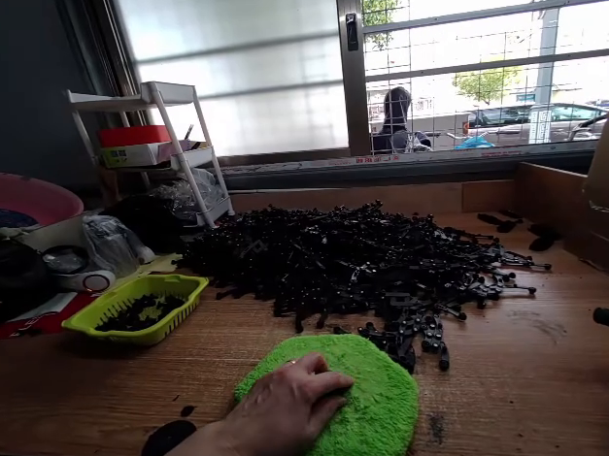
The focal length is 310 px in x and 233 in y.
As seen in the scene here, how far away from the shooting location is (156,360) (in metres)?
0.485

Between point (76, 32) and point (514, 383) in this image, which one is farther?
point (76, 32)

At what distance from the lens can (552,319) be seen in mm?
484

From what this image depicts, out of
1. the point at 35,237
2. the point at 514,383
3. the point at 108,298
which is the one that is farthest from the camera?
the point at 35,237

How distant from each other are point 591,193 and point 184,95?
3.340 ft

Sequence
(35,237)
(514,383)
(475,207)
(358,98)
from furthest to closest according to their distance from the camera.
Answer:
(475,207) > (358,98) > (35,237) > (514,383)

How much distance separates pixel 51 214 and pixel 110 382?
772 millimetres

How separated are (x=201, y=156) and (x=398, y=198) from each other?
630 mm

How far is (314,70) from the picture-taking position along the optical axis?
0.880 metres

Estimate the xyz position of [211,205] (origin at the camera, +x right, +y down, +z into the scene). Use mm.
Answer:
(-283, -94, 923)

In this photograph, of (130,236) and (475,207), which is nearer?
(130,236)

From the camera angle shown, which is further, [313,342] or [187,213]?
[187,213]

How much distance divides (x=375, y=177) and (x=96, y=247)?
0.758 meters

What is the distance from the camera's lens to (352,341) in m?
0.441

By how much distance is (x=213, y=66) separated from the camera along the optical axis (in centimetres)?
89.7

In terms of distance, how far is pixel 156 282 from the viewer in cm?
63.7

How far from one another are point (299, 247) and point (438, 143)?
159.8 cm

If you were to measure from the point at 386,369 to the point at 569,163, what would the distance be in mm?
997

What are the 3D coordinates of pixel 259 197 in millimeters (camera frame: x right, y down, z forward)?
(-151, -136, 1006)

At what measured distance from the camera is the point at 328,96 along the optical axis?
93.2cm

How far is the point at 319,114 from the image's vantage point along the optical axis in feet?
3.167

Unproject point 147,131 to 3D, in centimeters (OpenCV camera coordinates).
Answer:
(-43.4, -35.2, 79.2)

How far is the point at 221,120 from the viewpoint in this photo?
3.292ft
